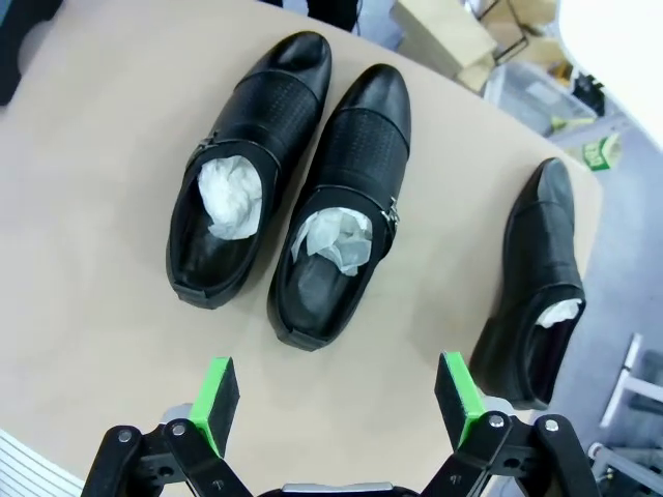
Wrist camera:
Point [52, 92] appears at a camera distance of 30.9 cm.
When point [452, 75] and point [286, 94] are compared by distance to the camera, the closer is point [286, 94].
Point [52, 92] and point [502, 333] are 54.6 cm apart.
